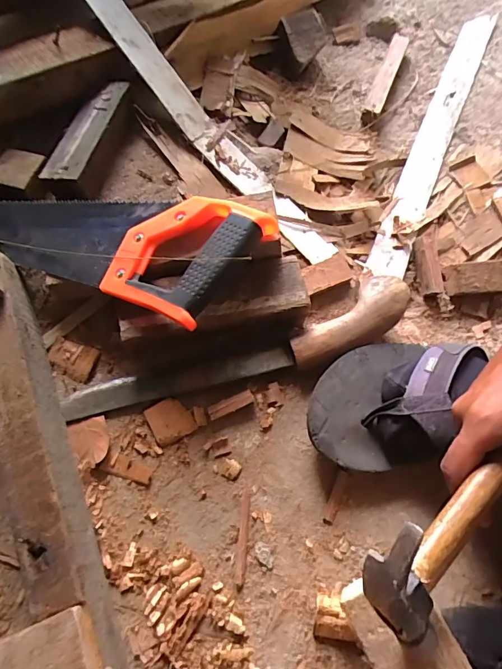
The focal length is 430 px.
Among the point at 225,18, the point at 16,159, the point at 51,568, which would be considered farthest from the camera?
the point at 225,18

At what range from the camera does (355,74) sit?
0.624m

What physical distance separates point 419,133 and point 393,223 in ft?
0.515

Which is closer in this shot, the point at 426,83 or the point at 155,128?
the point at 155,128

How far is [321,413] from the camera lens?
0.363 metres

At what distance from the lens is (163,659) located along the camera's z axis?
0.325 meters

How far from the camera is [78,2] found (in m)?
0.524

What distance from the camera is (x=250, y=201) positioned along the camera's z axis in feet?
1.326

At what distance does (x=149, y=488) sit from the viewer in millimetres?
374

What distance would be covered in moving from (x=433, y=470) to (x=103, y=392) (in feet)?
1.010

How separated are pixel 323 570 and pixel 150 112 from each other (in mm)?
524

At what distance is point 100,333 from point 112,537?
18.8cm

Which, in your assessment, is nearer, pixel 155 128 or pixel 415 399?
pixel 415 399

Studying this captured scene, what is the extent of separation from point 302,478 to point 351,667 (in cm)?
14.1

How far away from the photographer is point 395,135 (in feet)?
1.916

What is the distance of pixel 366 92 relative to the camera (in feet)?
2.016

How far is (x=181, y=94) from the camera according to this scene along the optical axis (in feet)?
1.690

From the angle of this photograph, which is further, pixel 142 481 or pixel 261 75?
pixel 261 75

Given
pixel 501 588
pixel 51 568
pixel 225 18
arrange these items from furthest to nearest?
1. pixel 225 18
2. pixel 501 588
3. pixel 51 568

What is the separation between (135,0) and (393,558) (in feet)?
2.274

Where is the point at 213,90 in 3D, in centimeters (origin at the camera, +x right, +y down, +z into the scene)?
(-4.8, -31.6, 55.2)

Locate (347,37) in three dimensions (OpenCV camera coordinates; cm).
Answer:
(14.5, -44.9, 64.5)

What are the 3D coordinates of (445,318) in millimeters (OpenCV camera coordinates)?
(217, -18, 475)
